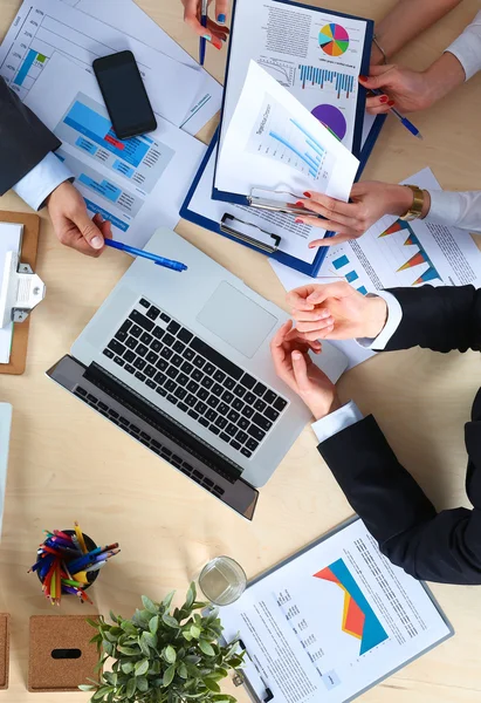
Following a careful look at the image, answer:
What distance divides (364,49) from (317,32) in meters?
0.08

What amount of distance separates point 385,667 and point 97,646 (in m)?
0.46

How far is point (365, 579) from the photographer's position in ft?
3.43

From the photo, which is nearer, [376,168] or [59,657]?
[59,657]

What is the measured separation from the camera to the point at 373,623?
103cm

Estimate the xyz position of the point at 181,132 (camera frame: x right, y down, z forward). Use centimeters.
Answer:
(-10, -37, 108)

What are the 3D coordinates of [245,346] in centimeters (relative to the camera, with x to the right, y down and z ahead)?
(1, -1, 105)

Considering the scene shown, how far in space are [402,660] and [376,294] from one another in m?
0.59

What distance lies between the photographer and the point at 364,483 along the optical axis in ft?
3.33

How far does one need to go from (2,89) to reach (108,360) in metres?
0.46

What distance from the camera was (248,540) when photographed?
104 cm

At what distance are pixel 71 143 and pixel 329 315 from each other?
0.53 m

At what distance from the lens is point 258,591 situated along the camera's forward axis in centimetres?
103

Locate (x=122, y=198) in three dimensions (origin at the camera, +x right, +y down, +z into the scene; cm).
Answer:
(-20, -26, 108)

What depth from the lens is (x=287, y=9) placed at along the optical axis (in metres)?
1.05

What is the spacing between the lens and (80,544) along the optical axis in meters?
0.96

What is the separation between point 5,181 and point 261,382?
1.73ft

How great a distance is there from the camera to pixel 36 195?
103cm

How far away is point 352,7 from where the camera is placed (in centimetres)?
111
